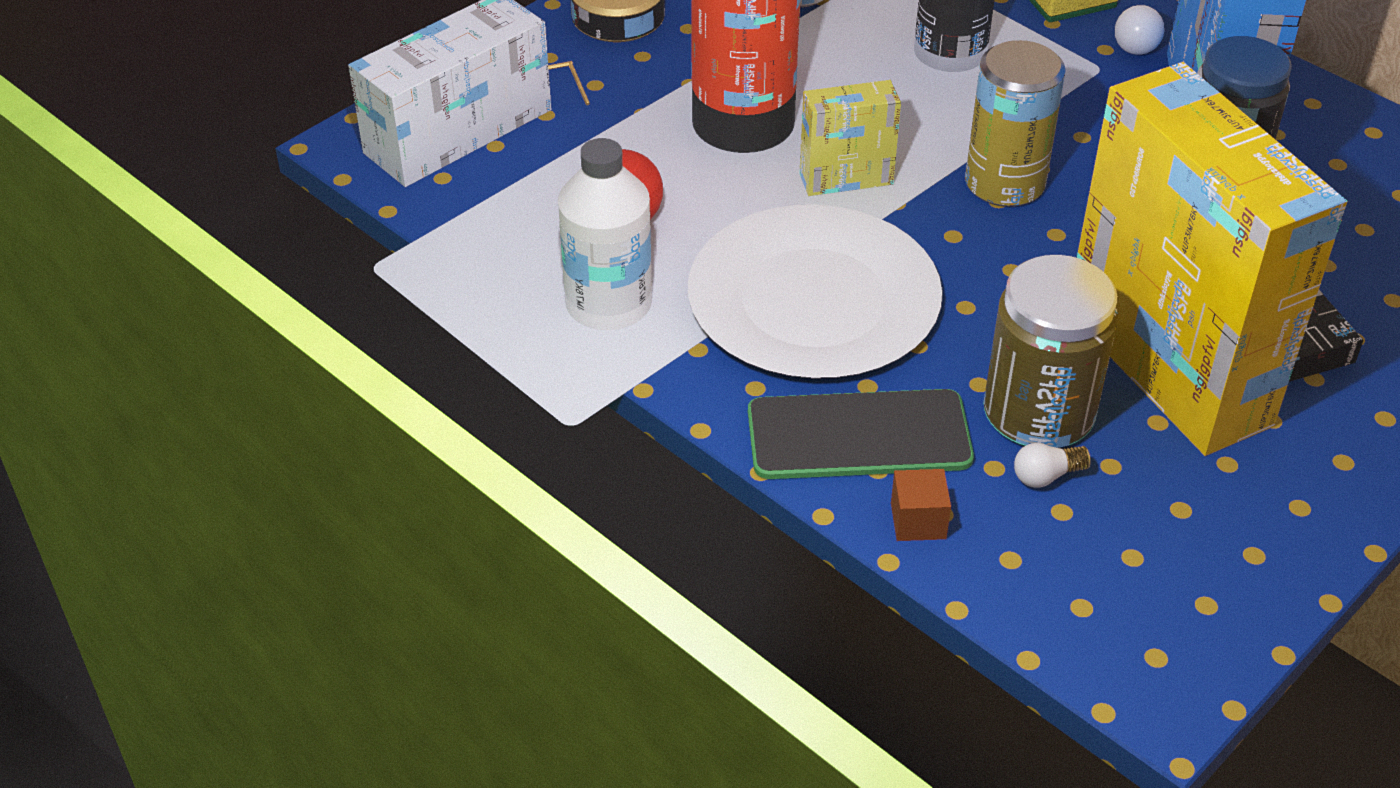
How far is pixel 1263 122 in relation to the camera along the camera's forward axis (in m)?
1.40

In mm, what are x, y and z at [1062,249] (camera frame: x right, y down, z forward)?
(288, -115, 1474)

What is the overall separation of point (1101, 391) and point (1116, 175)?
15.2 centimetres

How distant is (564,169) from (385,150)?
14.7 centimetres

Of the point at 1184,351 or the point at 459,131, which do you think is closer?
the point at 1184,351

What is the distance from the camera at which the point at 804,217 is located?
1.48 metres

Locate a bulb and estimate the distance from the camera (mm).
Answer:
[1048, 463], 1279 mm

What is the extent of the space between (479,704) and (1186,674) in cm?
46.3

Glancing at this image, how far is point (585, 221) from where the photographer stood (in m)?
1.34

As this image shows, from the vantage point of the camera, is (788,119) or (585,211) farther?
(788,119)

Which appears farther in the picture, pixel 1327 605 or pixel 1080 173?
pixel 1080 173

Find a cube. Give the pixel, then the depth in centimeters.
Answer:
[920,505], 124.4 centimeters

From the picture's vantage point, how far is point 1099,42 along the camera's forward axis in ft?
5.47

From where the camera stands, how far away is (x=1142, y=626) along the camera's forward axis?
1216 millimetres

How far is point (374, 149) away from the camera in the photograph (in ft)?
5.04

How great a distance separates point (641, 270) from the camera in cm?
138.4

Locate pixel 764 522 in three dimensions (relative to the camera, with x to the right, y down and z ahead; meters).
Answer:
(0.076, 0.152, 2.195)

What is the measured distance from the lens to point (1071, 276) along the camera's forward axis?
50.05 inches

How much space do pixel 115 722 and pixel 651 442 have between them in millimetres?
754
